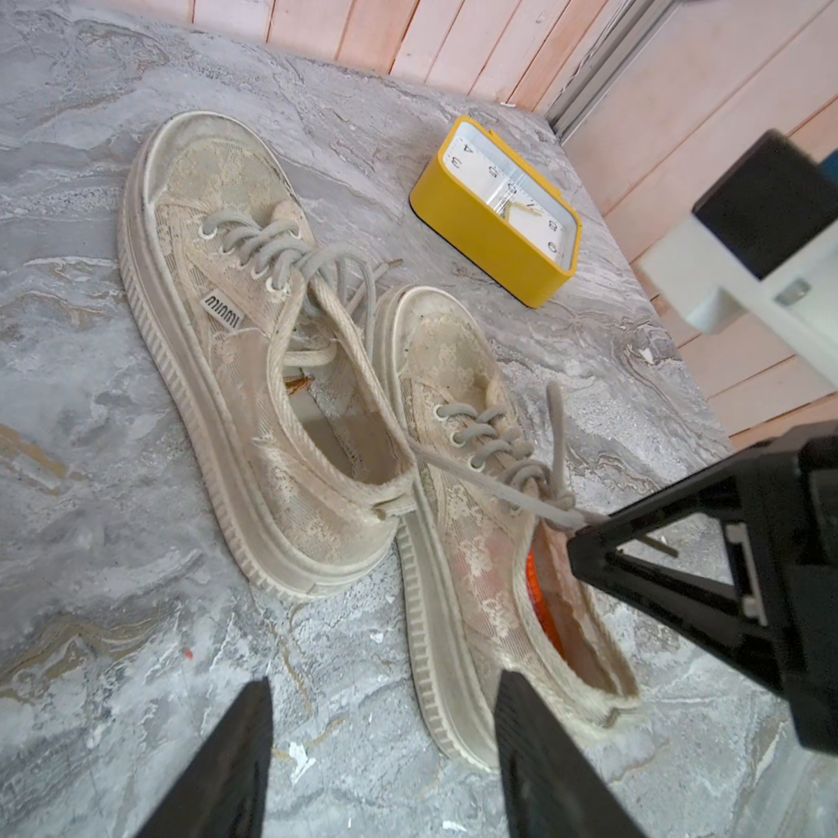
Query: how far do I still have to push forward to be even with the clock
I need it in cm.
Result: about 33.1 cm
Query: does the gripper need to shift left to line up with the clock
(Y/N)
Result: N
Query: Along the gripper frame's vertical axis, how far is the clock from where the gripper points, in cm?
Result: up: 4.6 cm
